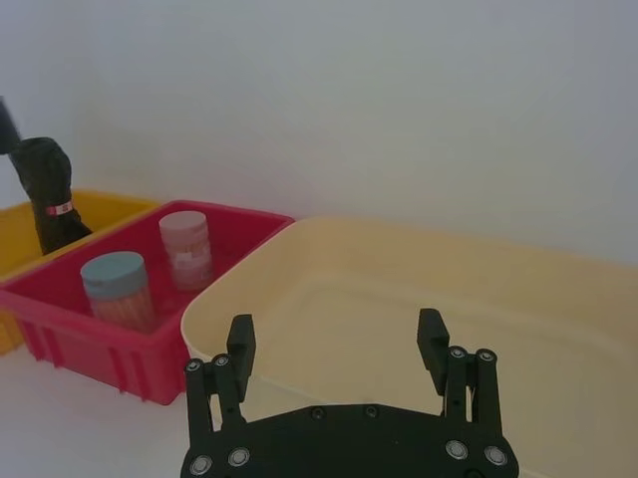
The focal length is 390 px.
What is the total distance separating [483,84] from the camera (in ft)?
1.161

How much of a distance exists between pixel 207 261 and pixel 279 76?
0.715 feet

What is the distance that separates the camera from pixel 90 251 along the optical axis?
0.399 meters

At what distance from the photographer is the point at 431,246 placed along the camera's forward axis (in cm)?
42.0

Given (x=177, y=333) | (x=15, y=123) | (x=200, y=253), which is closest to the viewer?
(x=177, y=333)

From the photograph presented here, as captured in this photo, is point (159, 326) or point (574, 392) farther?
point (159, 326)

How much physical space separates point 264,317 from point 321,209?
0.154 meters

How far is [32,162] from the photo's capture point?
0.400m

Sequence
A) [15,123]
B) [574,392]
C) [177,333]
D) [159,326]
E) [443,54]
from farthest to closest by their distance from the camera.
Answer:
[15,123], [159,326], [443,54], [574,392], [177,333]

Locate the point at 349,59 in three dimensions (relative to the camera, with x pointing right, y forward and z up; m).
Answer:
(0.028, 0.388, 0.179)

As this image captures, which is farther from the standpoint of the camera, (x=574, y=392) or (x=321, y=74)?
(x=321, y=74)

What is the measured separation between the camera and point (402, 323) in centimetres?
39.7

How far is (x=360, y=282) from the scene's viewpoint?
0.458 metres

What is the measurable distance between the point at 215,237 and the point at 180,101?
172mm

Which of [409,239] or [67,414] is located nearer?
[67,414]

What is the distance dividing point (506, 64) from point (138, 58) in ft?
1.317

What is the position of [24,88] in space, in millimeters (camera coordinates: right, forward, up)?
(-395, 518, 201)

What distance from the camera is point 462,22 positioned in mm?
338

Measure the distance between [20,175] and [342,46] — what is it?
35.9cm

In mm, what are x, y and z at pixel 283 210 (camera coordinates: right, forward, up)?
(-47, 496, 36)

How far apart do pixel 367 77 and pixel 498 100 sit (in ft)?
0.413

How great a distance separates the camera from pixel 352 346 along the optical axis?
1.218 feet

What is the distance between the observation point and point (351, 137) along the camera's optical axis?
42.4cm
